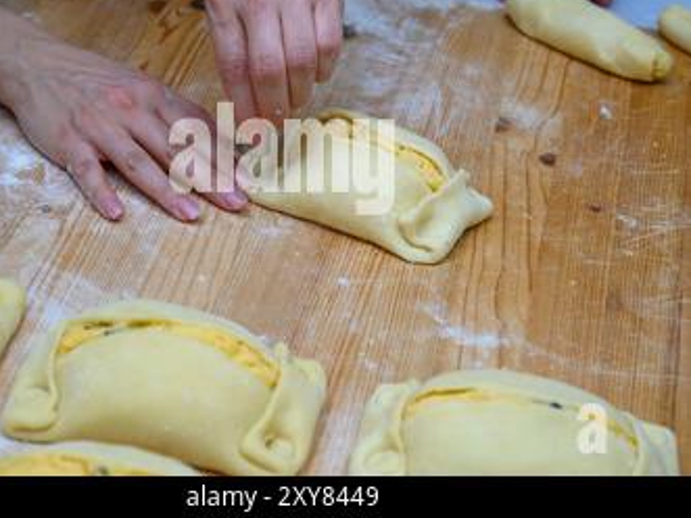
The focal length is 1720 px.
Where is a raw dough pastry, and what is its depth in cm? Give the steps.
Location: (502, 429)
Edge pixels: (364, 425), (673, 441)
Size in pixels = √((673 - 364)² + (441 - 425)²) = 309 px
Actual size ≈ 14.8 cm
Distance = focal length × actual size / size in pixels = 1720 × 14.8 / 309 = 82.4 cm
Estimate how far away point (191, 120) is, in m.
0.992
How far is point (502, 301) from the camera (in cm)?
91.9
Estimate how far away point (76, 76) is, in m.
1.000
